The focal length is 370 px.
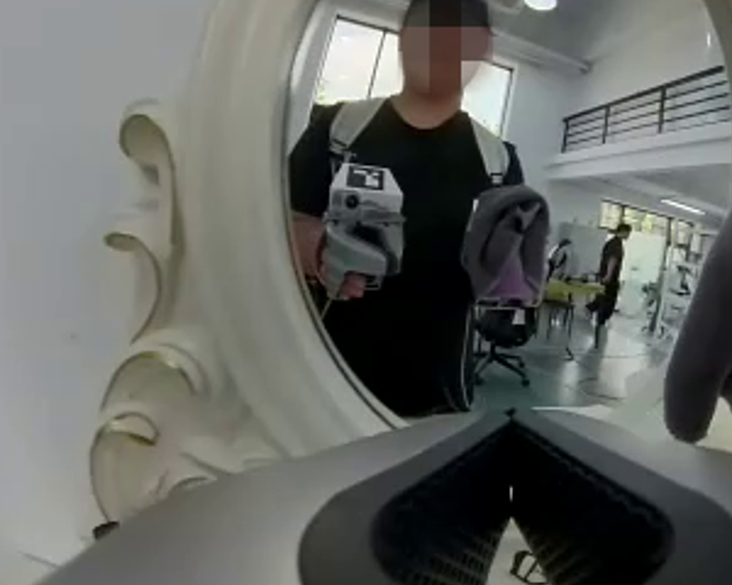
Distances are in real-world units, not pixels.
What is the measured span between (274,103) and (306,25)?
5.4 centimetres

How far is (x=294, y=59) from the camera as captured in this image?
19.4 cm

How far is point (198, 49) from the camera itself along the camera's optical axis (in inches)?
6.97

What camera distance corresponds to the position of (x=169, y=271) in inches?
8.24

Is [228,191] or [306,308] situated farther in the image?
[306,308]

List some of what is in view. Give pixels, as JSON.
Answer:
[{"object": "mirror", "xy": [245, 130]}]

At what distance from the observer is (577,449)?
76mm

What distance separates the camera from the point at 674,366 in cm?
10.9

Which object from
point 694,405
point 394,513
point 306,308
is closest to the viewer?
point 394,513

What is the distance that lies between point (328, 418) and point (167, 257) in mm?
125

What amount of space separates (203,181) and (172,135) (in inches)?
1.15

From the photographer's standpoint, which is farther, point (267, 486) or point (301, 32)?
point (301, 32)

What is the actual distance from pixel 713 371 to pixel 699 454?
2.48 inches

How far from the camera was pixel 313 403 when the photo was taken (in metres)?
0.222

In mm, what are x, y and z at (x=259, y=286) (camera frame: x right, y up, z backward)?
(-56, 3, -205)

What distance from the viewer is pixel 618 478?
0.199 feet

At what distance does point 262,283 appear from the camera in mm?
205

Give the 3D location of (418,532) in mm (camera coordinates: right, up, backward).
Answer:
(8, -53, -76)
